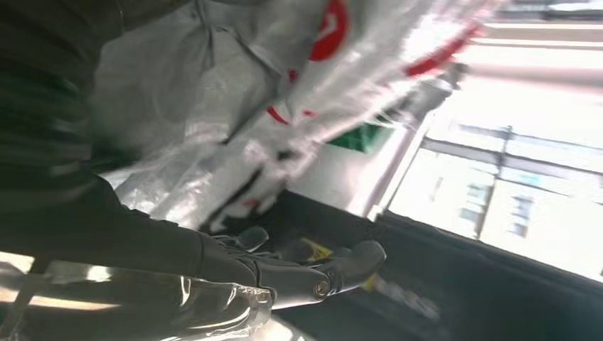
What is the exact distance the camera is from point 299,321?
29.1 centimetres

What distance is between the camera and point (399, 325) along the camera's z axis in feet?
0.842
